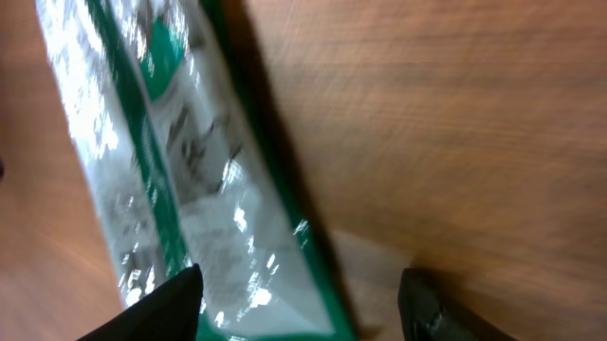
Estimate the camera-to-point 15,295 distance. 34.4 cm.
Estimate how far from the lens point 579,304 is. 7.5 cm.
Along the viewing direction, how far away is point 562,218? 7.4 cm.
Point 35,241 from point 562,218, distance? 37.4 cm.
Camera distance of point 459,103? 8.2 cm.
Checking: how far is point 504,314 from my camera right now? 8.4 cm.
